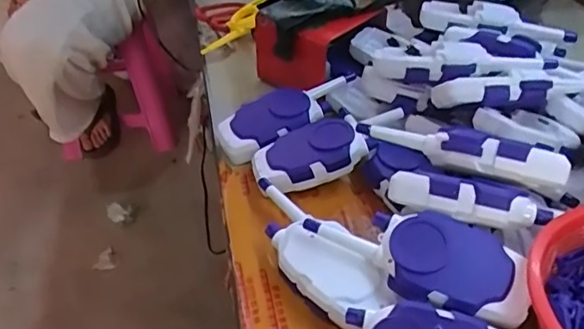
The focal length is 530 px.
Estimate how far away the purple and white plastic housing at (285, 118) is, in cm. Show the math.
Edges: (223, 152), (353, 75)
Physical size: about 16.3 cm
Size in pixels = sqrt((353 - 223)^2 + (152 - 75)^2) = 151 px
Depth = focal length * physical size / size in pixels = 530 * 16.3 / 151 = 57.2 cm
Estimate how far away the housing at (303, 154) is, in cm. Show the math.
Edges: (255, 178), (364, 135)
Physical size: about 11.5 cm
Size in pixels = sqrt((364 - 255)^2 + (178 - 135)^2) = 117 px
Depth = focal length * physical size / size in pixels = 530 * 11.5 / 117 = 52.1 cm
